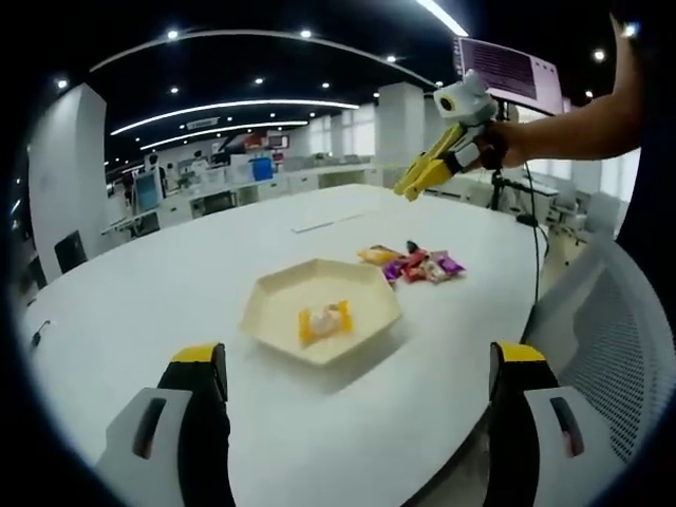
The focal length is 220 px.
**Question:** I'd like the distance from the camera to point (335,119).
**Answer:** 226.4 in

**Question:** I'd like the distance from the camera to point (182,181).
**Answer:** 153.8 in

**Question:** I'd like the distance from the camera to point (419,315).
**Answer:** 11.7 in

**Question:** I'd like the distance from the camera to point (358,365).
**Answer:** 8.8 in

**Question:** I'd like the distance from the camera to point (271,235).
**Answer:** 24.4 in

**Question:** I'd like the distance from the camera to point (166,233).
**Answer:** 28.0 in

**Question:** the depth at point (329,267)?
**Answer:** 15.1 in

